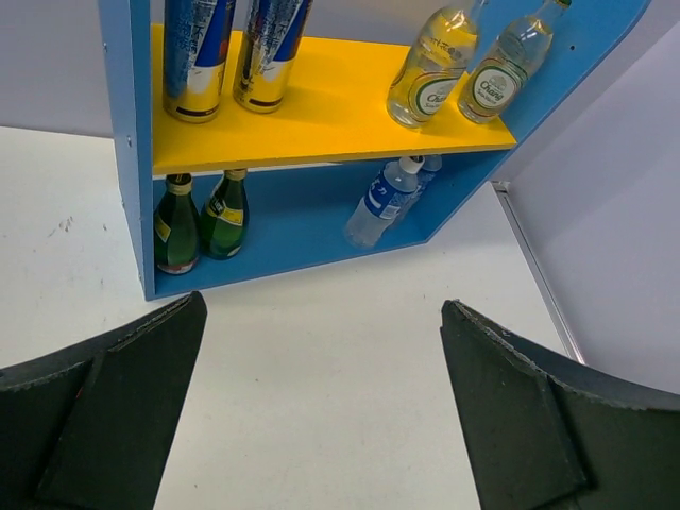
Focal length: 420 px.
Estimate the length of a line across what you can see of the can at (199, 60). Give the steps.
Real size ≈ 5.1 cm
Opposite edges: (164, 59), (224, 62)
Size in pixels = √((224 - 164)² + (62 - 59)²) = 60 px
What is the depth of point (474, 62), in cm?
62.9
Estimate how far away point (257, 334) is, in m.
0.606
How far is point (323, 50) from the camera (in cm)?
53.6
